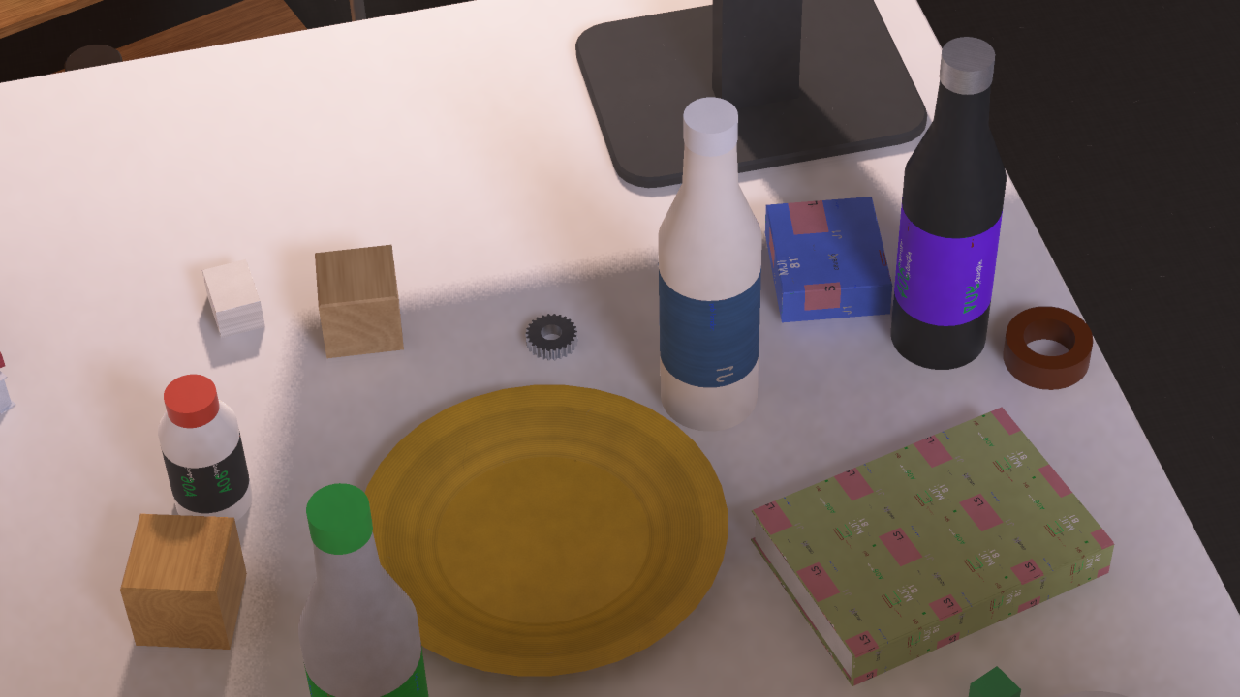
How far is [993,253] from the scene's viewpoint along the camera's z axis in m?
1.454

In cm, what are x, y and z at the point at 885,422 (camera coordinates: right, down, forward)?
(16.3, 4.5, 148.2)

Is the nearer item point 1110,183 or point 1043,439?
point 1043,439

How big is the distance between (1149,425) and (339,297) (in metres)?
1.290

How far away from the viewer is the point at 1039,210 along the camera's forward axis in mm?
2778

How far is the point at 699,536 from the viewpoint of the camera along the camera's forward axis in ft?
4.618

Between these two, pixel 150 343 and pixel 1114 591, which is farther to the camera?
pixel 150 343

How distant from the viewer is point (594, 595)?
1.393 meters

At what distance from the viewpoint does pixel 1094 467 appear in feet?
4.772

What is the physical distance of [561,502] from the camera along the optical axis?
1.440 m

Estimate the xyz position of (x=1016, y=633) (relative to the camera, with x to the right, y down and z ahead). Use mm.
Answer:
(225, 162, 1373)

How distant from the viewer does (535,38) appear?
5.702ft

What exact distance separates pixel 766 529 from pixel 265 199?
449mm

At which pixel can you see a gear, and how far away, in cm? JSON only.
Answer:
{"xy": [555, 345], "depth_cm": 152.1}

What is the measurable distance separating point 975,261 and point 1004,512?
154mm

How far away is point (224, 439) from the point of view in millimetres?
1394

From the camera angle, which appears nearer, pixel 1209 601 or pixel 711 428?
pixel 1209 601

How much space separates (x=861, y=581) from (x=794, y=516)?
0.059 meters
